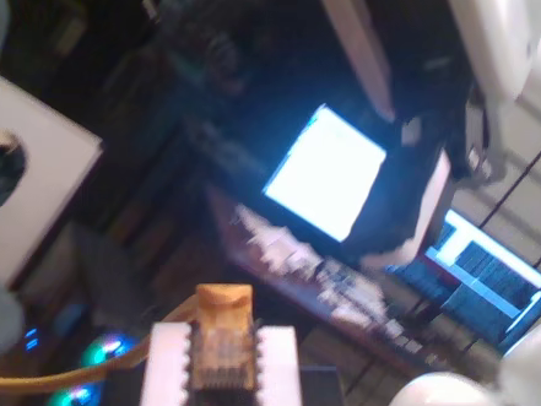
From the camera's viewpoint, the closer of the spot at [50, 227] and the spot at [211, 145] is the spot at [50, 227].
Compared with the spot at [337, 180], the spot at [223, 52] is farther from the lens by 2.0 feet.
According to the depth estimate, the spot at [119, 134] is 8.7 feet from the camera.
